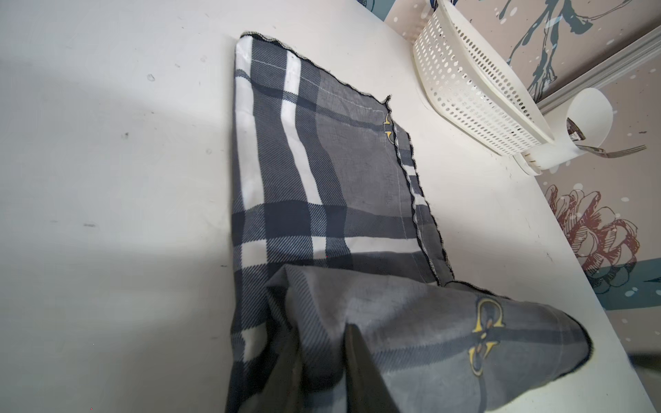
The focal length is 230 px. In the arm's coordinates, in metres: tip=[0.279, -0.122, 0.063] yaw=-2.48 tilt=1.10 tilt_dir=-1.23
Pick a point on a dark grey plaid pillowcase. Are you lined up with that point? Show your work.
Dark grey plaid pillowcase: at (331, 207)
Where the gripper would land if lowered vertically: (327, 333)
Gap right in the image ≈ 0.029 m
Gap up in the image ≈ 0.083 m
Image right, in the arm's axes = (cos(yaw), sin(yaw)) = (cos(-2.48), sin(-2.48)) = (-0.789, -0.614)
Image up, in the arm's axes = (-sin(yaw), cos(yaw)) = (0.614, -0.789)
Move = gap right × image right + gap up × image up = 0.029 × (-0.789, -0.614) + 0.083 × (0.614, -0.789) = (0.028, -0.083) m
New position = tip + move = (0.279, -0.122) + (0.028, -0.083) = (0.307, -0.205) m
Distance to move = √(0.028² + (-0.083)²) = 0.088 m
Lined up (within 0.02 m)? 0.088 ≥ 0.02, so no
